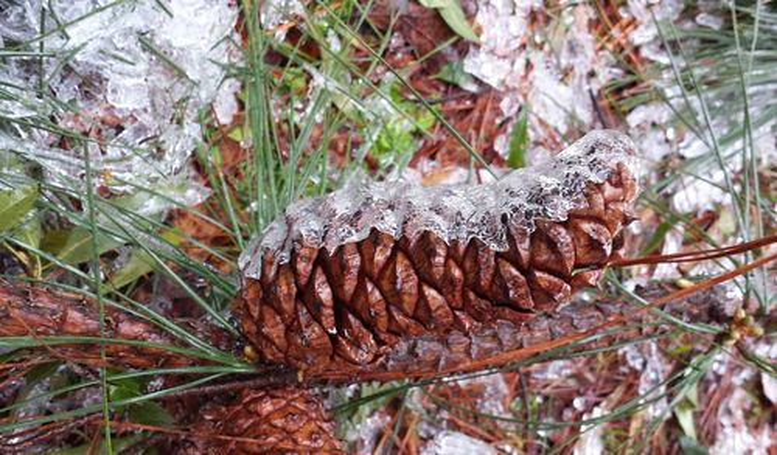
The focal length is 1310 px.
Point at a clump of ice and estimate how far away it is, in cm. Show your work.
Position in the image: (445, 205)
Opposite edges: (246, 249), (634, 165)
Apparent span = √((634 − 246)² + (249 − 165)²) = 397 px
Real span ≈ 11.8 cm
Distance from the camera = focal length × real span ÷ apparent span = 1310 × 11.8 ÷ 397 = 38.9 cm
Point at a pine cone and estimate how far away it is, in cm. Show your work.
Position in the image: (434, 260)
Opposite edges: (241, 316), (633, 197)
Apparent span = √((633 − 241)² + (316 − 197)²) = 410 px
Real span ≈ 12.2 cm
Distance from the camera = focal length × real span ÷ apparent span = 1310 × 12.2 ÷ 410 = 39.0 cm
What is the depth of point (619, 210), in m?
0.37
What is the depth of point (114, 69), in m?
0.48
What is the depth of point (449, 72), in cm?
57.9
